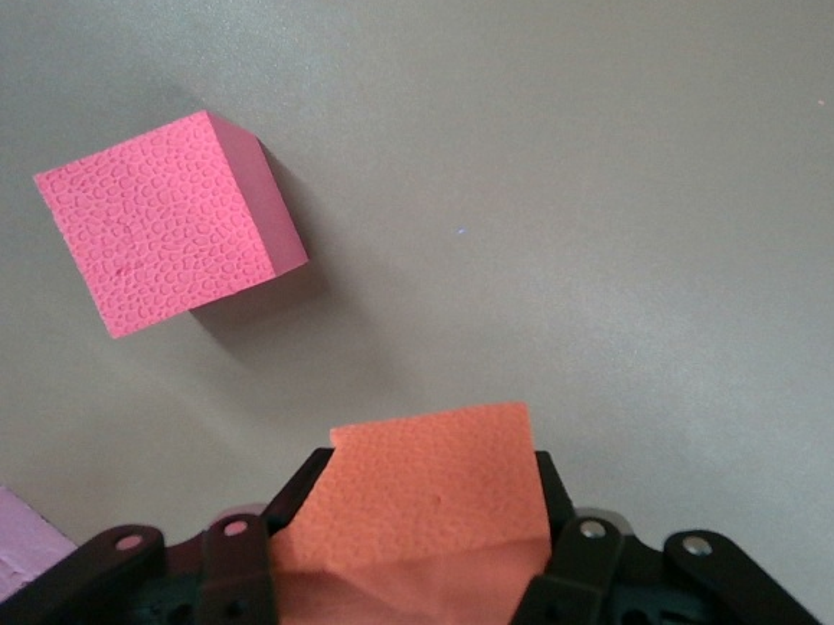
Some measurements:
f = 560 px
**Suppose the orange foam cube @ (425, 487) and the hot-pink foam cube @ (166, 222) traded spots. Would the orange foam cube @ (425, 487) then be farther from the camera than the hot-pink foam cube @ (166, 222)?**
Yes.

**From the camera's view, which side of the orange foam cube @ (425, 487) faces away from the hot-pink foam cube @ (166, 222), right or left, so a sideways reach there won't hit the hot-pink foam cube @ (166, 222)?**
Right.

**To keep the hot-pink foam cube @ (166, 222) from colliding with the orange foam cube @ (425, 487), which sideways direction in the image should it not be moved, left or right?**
Right.

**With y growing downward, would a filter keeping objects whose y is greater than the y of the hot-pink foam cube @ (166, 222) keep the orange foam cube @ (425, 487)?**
Yes.

